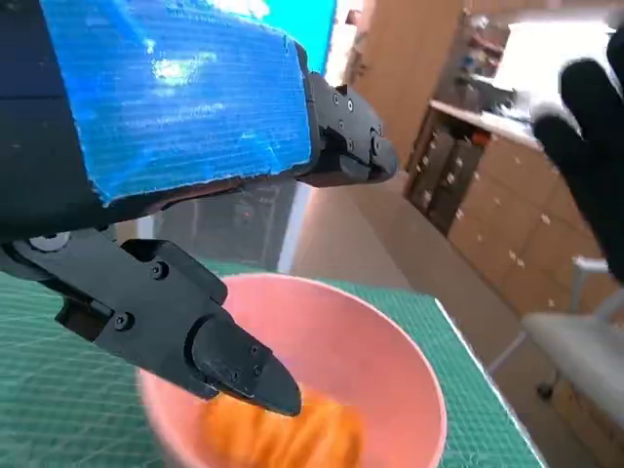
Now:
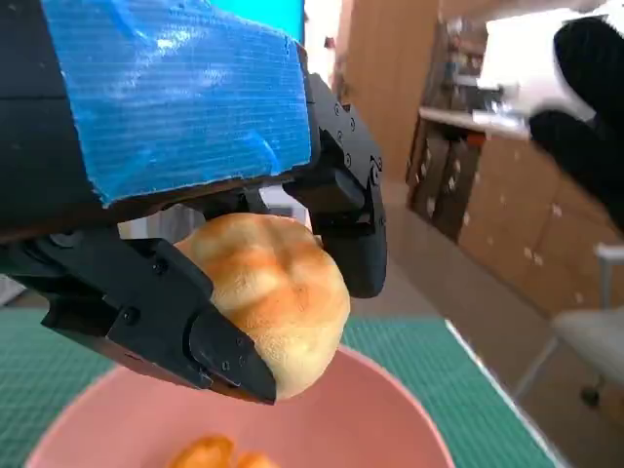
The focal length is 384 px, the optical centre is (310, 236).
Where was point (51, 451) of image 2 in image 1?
hidden
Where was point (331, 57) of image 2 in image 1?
[351, 32]
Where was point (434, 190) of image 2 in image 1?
[432, 183]
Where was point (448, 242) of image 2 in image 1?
[439, 234]
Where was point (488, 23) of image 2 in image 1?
[512, 25]
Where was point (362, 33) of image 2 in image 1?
[386, 14]
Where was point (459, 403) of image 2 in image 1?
[439, 360]
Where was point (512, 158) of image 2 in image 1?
[512, 162]
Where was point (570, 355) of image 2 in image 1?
[534, 354]
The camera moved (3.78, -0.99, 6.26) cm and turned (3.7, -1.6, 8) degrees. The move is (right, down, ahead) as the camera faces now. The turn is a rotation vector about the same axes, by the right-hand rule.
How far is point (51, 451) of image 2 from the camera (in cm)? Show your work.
Same point in image 1: hidden, so can't triangulate
Depth by eye ≈ 17.0 cm
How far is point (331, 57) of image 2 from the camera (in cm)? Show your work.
Same point in image 1: (351, 32)
Lens distortion: small
Corrected for the turn = (351, 32) rotated by (-3.7, 1.6, -8) degrees = (334, 58)
Parallax in x = 334 - 331 = 3 px, too small to triangulate
Depth by eye ≈ 358.8 cm
